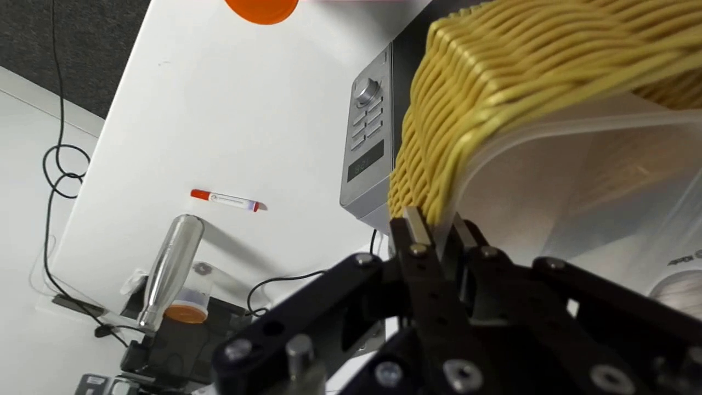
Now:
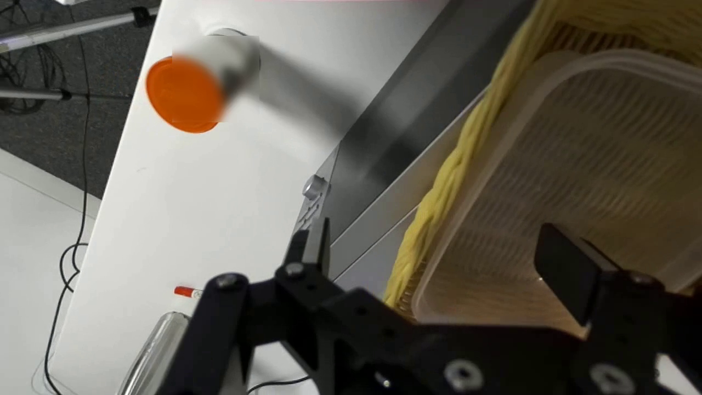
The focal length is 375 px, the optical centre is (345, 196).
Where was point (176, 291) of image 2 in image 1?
[193, 193]
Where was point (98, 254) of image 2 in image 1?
[109, 155]
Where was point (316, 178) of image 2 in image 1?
[370, 81]
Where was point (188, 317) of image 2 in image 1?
[202, 219]
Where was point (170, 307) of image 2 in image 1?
[183, 209]
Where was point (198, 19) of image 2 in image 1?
out of view
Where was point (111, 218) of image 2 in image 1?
[125, 116]
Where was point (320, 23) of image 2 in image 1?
out of view
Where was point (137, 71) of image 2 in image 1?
out of view
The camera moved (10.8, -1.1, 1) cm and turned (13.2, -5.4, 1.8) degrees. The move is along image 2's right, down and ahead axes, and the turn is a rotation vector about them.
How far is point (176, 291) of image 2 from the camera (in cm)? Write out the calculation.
Same point in image 1: (193, 193)
Lens distortion: small
Corrected for the turn = (193, 193) rotated by (-13.2, 5.4, -1.8) degrees = (231, 284)
Shift in x = 231 − 176 = 55 px
Pixels from centre = 231 − 345 = -114 px
Depth = (focal length × move right − pixels from centre × move ahead) / shift = (375 × 10.8 − (-114) × 1) / 55 = (4050 − (-114)) / 55 = 4164 / 55 = 75.7 cm
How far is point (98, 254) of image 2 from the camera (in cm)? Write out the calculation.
Same point in image 1: (109, 155)
Lens distortion: small
Corrected for the turn = (109, 155) rotated by (-13.2, 5.4, -1.8) degrees = (155, 248)
Shift in x = 155 − 98 = 57 px
Pixels from centre = 155 − 345 = -190 px
Depth = (focal length × move right − pixels from centre × move ahead) / shift = (375 × 10.8 − (-190) × 1) / 57 = (4050 − (-190)) / 57 = 4240 / 57 = 74.4 cm
